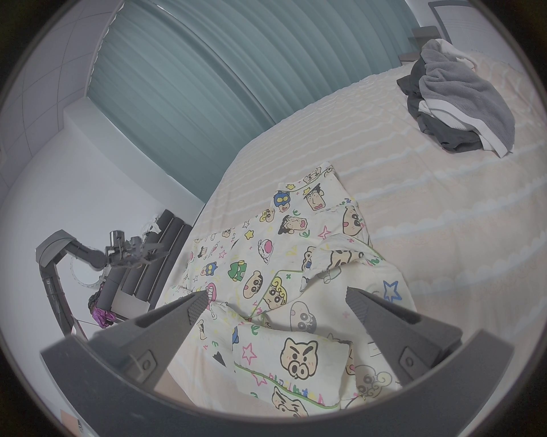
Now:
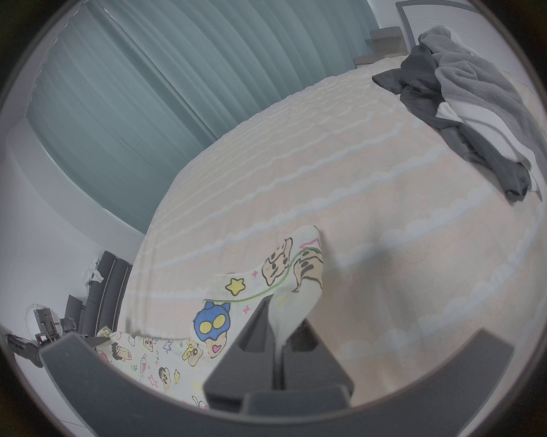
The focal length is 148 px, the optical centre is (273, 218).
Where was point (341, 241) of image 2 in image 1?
[342, 167]
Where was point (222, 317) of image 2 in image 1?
[286, 197]
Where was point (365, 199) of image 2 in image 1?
[358, 152]
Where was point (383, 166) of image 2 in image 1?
[373, 139]
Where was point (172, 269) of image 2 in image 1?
[248, 196]
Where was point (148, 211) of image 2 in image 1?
[208, 181]
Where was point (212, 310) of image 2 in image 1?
[281, 194]
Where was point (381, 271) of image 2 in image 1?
[356, 175]
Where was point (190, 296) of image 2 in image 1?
[262, 202]
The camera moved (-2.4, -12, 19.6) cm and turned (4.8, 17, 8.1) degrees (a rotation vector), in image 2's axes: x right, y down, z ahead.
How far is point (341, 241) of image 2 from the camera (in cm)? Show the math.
Match in image 1: (342, 167)
Lens distortion: too large to triangulate
Depth by eye ≈ 13.6 cm
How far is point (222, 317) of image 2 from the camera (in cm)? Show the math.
Match in image 1: (286, 197)
Lens distortion: too large to triangulate
Depth by eye ≈ 13.2 cm
